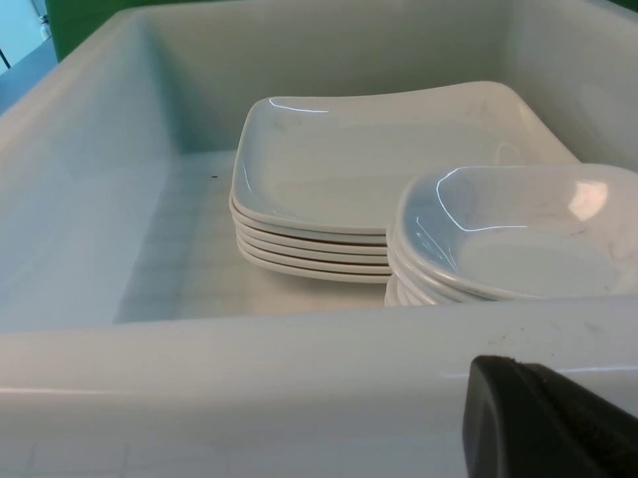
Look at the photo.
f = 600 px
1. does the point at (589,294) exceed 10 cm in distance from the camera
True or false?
true
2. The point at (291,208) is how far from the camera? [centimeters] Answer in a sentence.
It's 40.4 cm away.
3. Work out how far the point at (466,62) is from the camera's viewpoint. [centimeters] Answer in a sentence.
I'd say 59.0 cm.
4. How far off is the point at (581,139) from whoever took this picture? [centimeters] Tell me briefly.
45.5 cm from the camera.
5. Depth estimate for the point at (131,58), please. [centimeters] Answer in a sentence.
It's about 50.5 cm away.
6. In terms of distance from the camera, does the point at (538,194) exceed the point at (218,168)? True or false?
false
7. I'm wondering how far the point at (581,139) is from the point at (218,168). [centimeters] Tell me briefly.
Looks like 31.6 cm.
